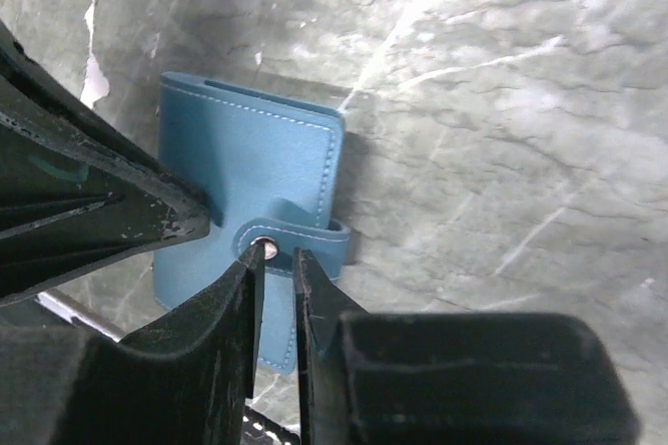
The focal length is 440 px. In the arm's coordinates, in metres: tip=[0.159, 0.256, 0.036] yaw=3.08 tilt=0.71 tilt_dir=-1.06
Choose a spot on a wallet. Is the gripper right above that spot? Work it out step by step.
Wallet: at (250, 143)
Where the gripper would land: (289, 248)
Gap right in the picture ≈ -0.015 m
Gap up in the picture ≈ 0.036 m
Picture right, in the arm's axes = (cos(yaw), sin(yaw)) = (cos(3.08), sin(3.08)) = (-0.998, 0.062)
Picture up, in the arm's axes = (-sin(yaw), cos(yaw)) = (-0.062, -0.998)
Move = gap right × picture right + gap up × picture up = -0.015 × (-0.998, 0.062) + 0.036 × (-0.062, -0.998) = (0.013, -0.037) m
New position = tip + move = (0.159, 0.256) + (0.013, -0.037) = (0.172, 0.219) m
Distance to move = √(0.013² + (-0.037)²) = 0.039 m
Lined up (within 0.02 m)? 0.039 ≥ 0.02, so no
